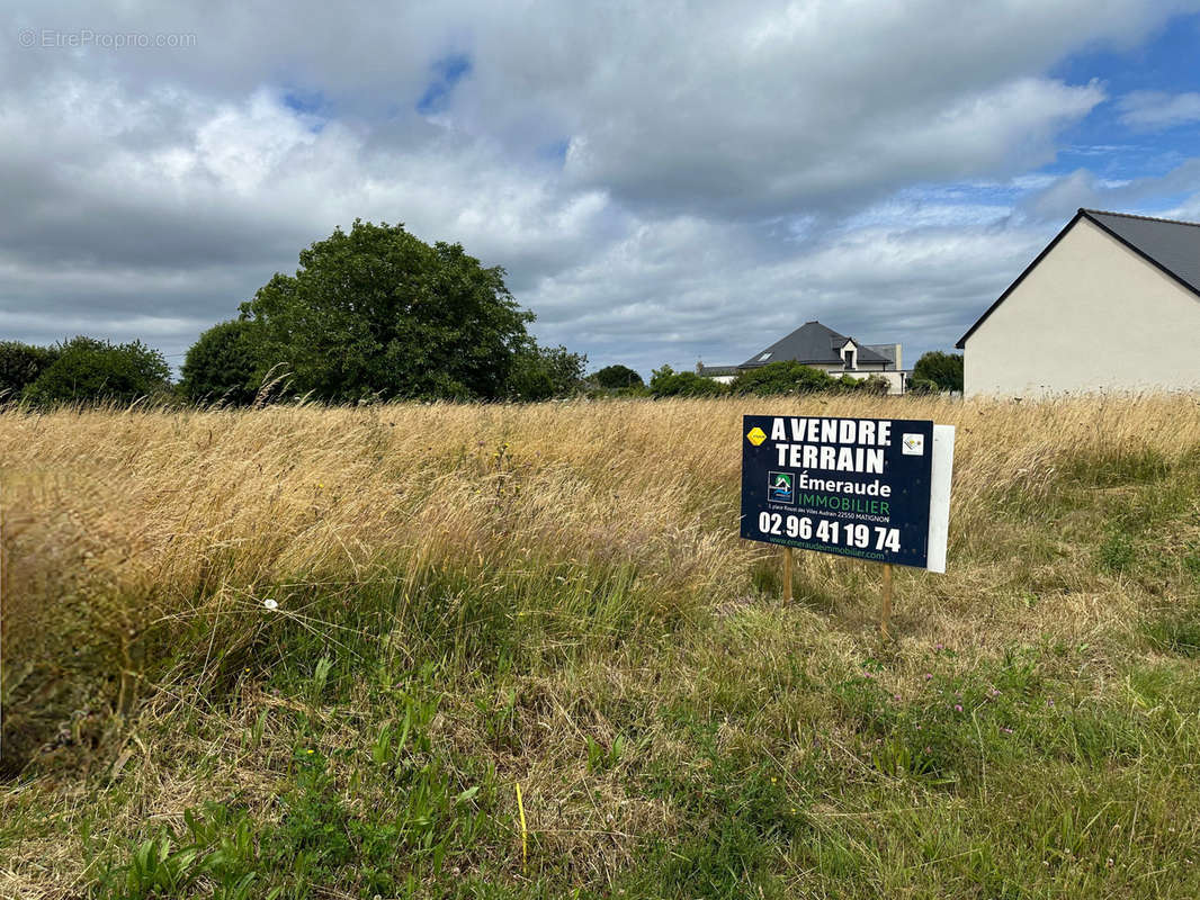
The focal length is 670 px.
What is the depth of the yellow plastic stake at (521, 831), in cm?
223.6
